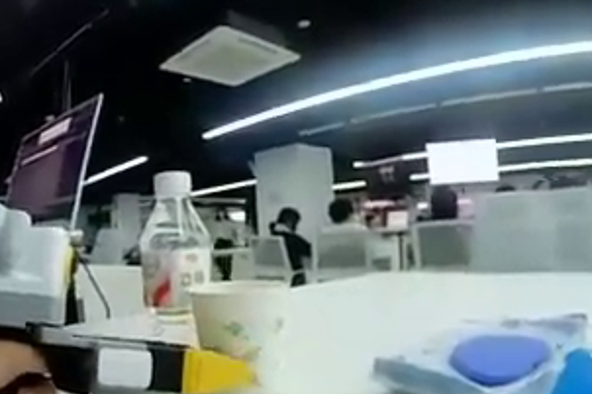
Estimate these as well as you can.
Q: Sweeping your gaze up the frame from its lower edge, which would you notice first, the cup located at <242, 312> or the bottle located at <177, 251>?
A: the cup
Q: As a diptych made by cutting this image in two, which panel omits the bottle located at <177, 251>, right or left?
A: right
